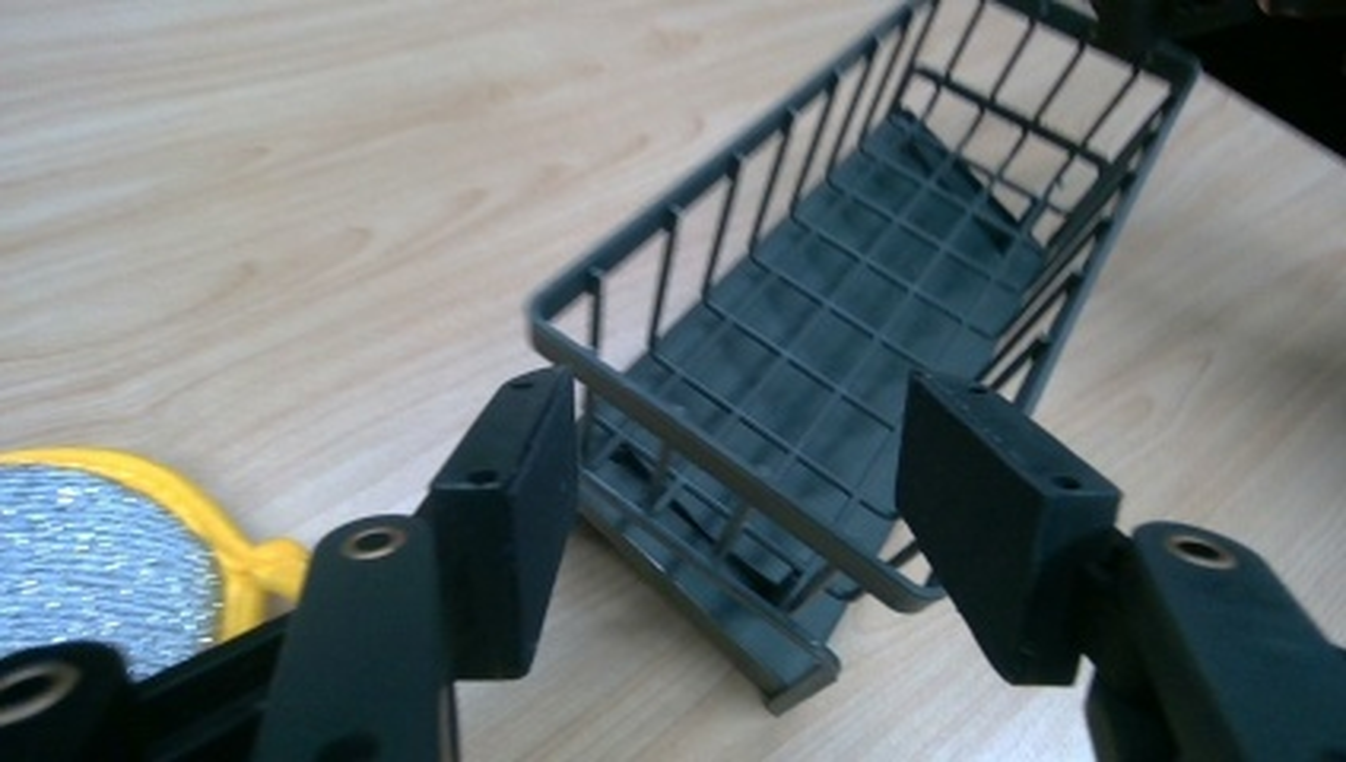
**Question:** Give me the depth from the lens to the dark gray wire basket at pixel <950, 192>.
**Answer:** 293 mm

